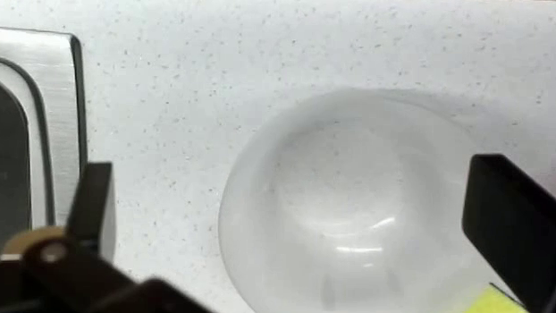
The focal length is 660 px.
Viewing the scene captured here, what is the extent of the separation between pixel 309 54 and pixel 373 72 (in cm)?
5.2

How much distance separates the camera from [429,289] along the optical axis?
1.947ft

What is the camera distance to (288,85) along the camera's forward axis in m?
0.529

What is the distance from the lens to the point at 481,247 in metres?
0.168

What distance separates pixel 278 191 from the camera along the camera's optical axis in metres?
0.565

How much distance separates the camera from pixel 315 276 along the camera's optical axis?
590 millimetres

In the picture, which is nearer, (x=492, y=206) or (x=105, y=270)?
(x=105, y=270)

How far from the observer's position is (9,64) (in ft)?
1.616

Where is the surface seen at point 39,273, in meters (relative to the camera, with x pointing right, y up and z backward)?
(-0.040, -0.020, -0.107)

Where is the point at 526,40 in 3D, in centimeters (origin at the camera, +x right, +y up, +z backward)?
(18.5, 8.9, -53.4)

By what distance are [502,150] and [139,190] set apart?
29.8cm

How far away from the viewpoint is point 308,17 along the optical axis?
1.674 feet

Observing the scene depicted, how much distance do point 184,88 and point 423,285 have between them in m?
0.264

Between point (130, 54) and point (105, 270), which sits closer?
point (105, 270)

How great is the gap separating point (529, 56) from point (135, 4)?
0.305 meters

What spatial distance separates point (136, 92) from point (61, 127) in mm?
69

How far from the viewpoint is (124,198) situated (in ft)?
1.813

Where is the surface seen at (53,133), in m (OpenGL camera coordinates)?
(-0.185, 0.018, -0.520)

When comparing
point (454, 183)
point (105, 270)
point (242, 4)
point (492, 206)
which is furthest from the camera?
point (454, 183)

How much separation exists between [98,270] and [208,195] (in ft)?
1.478

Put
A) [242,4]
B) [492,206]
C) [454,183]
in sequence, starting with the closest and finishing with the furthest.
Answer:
[492,206]
[242,4]
[454,183]

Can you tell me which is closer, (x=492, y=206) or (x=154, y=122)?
(x=492, y=206)

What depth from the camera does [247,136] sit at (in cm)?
54.2
